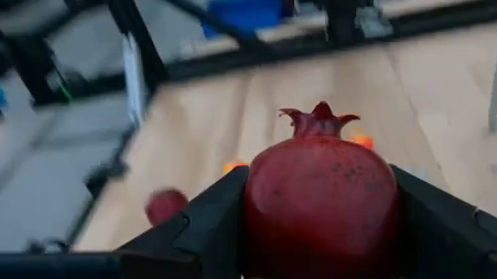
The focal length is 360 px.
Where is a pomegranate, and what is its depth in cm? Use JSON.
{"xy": [322, 189], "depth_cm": 8.4}
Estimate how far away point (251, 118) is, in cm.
53.5
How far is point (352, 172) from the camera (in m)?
0.087
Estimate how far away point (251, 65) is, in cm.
66.4
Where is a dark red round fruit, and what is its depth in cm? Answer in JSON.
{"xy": [168, 201], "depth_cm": 37.8}
